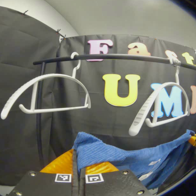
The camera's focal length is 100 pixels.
Operator: At what distance from the camera does the black rail seen at <127, 57> appear?
A: 102.6 centimetres
B: 52.2 centimetres
C: 201.7 centimetres
D: 26.6 centimetres
Robot: D
Operator: the depth at pixel <94, 84>?
A: 137.6 centimetres
B: 94.4 centimetres
Robot: B
Operator: Give me the range from the camera to pixel <31, 165>.
A: 63.9 centimetres
B: 130.2 centimetres
C: 31.4 centimetres
Robot: A
Operator: Pixel <2, 120> is how far from the camera?
A: 30.2 centimetres
B: 48.1 centimetres
Robot: B
Operator: I need the actual distance from the black rail seen at <127, 57> to pixel <94, 84>, not the on-screen one.
A: 69.0 centimetres
B: 34.9 centimetres
Robot: A
Operator: Does pixel <30, 116> appear deeper in the image than pixel <71, 157>?
A: No
B: Yes
Robot: B
Operator: Which has the larger distance to the camera, pixel <102, 136> or pixel <74, 100>?
A: pixel <102, 136>
B: pixel <74, 100>
Robot: B
